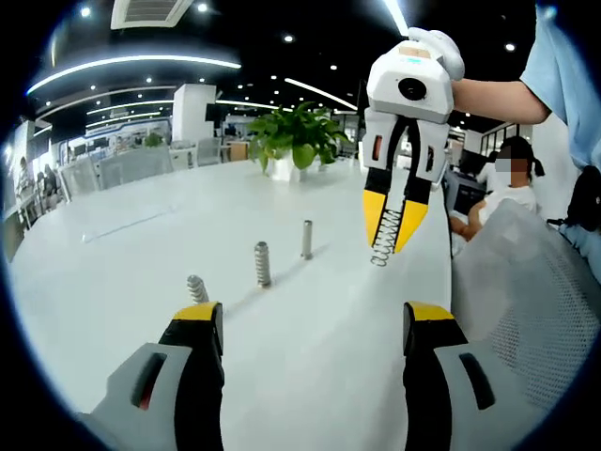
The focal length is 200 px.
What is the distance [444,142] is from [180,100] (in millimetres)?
5431

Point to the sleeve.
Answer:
[567,85]

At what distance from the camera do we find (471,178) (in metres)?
2.322

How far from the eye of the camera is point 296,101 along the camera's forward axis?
17.470ft

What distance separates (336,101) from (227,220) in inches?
242.69

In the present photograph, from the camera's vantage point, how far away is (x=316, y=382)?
121 millimetres

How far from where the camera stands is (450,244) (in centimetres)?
35.7

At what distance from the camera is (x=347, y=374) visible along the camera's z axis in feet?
0.420

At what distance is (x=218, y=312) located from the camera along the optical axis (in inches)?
3.74

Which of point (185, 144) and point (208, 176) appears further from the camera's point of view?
point (185, 144)

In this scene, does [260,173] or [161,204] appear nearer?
[161,204]

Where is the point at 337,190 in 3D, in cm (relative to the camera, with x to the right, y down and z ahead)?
(10.0, -9.8, 67.6)

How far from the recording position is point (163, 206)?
0.435m

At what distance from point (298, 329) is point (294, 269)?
0.101 meters

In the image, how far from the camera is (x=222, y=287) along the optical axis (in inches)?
8.52

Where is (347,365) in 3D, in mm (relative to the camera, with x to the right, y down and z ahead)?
(34, 129, 136)

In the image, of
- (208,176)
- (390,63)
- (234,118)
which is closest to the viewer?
(390,63)

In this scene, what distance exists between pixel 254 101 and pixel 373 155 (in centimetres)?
624.8
